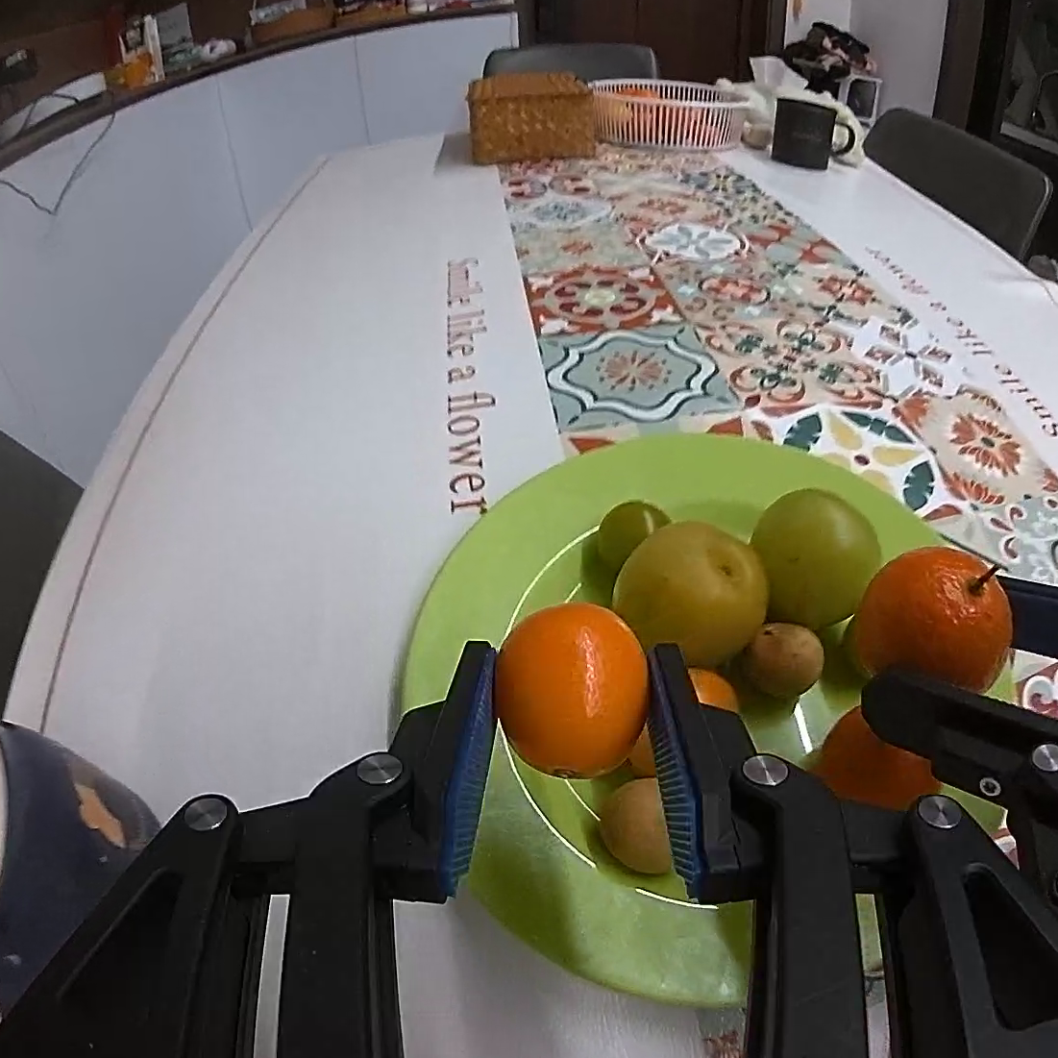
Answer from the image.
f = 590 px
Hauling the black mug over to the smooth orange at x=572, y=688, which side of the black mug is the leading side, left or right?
Left.
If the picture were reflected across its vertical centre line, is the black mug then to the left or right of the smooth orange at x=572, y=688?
Left.
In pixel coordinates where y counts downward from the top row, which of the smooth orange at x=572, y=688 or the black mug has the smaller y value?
The black mug.
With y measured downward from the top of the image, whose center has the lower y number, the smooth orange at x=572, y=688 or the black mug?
The black mug.
